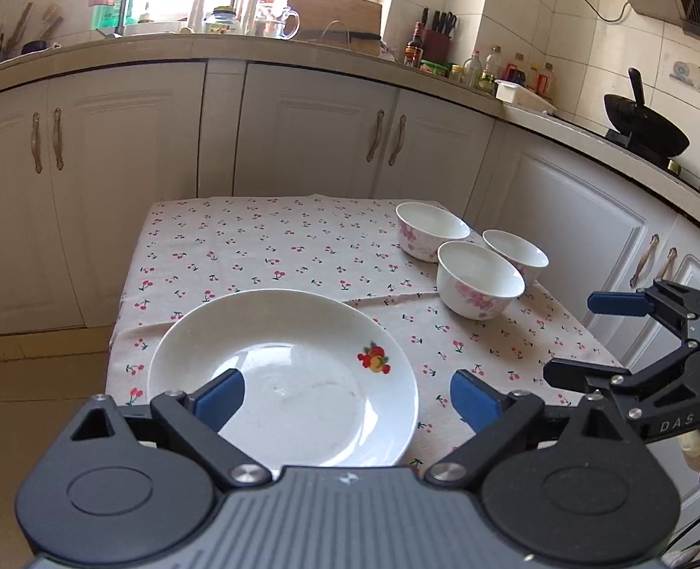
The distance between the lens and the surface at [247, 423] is 8.3 inches.
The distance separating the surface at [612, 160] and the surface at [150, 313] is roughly 35.9 inches.
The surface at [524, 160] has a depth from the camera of 34.1 inches.
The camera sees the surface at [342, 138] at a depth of 31.4 inches.
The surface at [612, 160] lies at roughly 22.7 inches from the camera.
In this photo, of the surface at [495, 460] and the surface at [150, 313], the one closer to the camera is the surface at [495, 460].
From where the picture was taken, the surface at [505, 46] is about 39.5 inches away.
